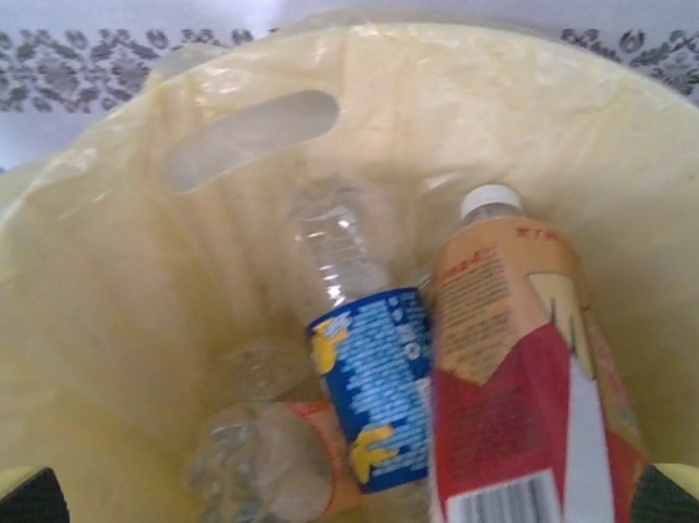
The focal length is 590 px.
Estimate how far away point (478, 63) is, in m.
0.247
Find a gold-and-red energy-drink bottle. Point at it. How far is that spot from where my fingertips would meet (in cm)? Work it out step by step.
Where the fingertips would meet: at (350, 494), depth ≈ 9.3 cm
Gold-and-red energy-drink bottle: at (540, 456), depth ≈ 16.9 cm
Forward = object depth - fingertip depth = 16.9 - 9.3 = 7.6 cm
Right of the fingertips ≈ 5.5 cm
Down from the fingertips ≈ 1.8 cm
Total distance = √(forward² + right² + down²) = √(7.6² + 5.5² + 1.8²) = 9.6 cm
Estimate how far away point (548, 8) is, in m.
0.331
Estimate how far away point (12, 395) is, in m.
0.183
